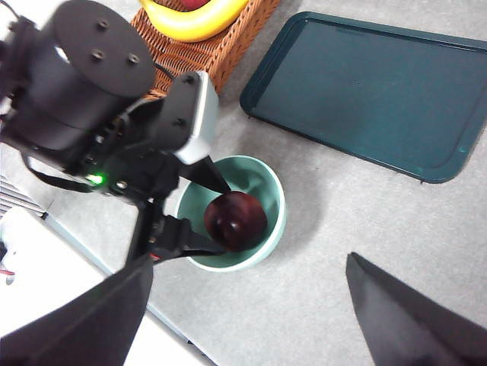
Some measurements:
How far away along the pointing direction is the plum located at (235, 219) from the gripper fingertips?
Approx. 187 millimeters.
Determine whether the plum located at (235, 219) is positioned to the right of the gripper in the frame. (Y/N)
N
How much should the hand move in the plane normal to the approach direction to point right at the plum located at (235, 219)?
Left 14 millimeters, then down 80 millimeters.
